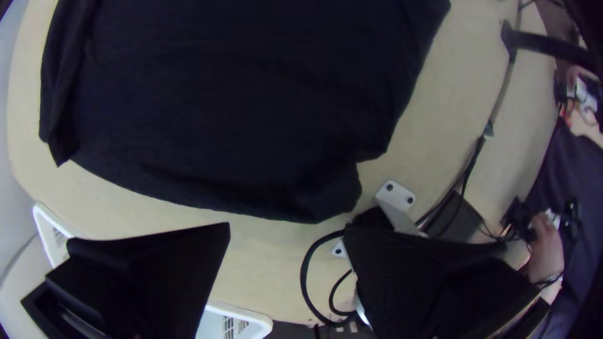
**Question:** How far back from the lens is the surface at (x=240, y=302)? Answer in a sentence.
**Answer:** The z-distance from the camera to the surface at (x=240, y=302) is 30.2 centimeters.

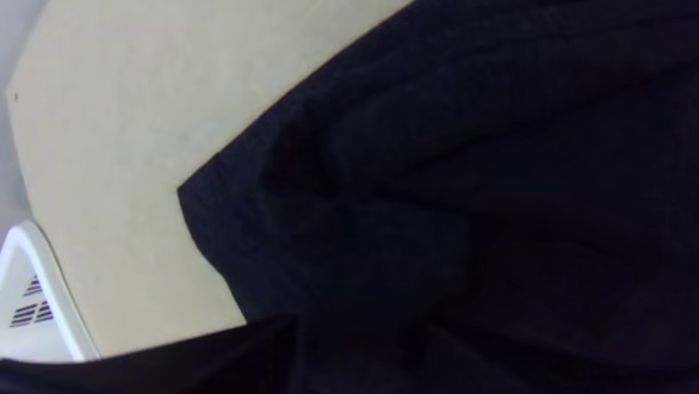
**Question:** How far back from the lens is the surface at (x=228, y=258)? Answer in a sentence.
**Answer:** The z-distance from the camera to the surface at (x=228, y=258) is 14.7 centimeters.

